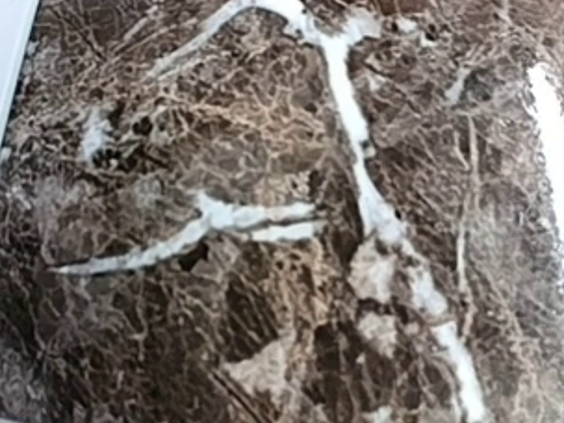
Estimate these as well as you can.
* **camera proximity point 2,223 vs point 479,371:** point 479,371
* **direct distance point 164,47–point 522,0:** 10.1 centimetres
* **point 164,47 depth (from camera):** 17.6 centimetres
* **true distance point 397,153 to point 479,371:** 5.6 centimetres
* **sensor-to-point 522,0 distance:** 16.0 centimetres
